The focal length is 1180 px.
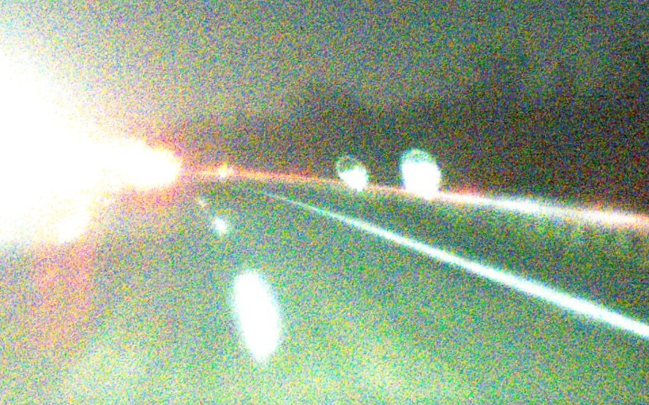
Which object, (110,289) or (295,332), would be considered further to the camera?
(110,289)

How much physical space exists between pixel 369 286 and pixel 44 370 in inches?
269

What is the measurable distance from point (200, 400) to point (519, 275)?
31.6 feet

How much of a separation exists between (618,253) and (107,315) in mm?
12753

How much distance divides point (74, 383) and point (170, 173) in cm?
6766

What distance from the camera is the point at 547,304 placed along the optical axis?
1344cm

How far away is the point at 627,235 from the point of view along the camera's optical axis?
883 inches

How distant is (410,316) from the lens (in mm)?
12576

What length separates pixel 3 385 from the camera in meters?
8.28

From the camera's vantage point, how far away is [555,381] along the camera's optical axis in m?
8.65

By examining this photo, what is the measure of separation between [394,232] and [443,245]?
490 centimetres

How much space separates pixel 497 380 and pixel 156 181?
67.7 meters

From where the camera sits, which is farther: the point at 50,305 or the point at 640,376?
the point at 50,305

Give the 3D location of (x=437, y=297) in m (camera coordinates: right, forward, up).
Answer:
(1.33, 14.06, -1.07)

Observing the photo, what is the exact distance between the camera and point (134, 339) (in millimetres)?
10629

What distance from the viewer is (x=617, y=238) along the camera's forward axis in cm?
2249

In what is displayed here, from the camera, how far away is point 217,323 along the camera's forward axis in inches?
465

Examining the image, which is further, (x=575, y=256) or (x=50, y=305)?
(x=575, y=256)

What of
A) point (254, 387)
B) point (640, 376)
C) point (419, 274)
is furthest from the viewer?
point (419, 274)

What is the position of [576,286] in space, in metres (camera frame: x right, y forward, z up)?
(2.98, 14.11, -0.94)

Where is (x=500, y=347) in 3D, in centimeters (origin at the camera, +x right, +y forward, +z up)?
(152, 1032, -120)

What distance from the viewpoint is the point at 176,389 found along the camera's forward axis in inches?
326

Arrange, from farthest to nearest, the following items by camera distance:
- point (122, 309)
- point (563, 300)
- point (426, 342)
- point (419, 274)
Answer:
point (419, 274), point (563, 300), point (122, 309), point (426, 342)
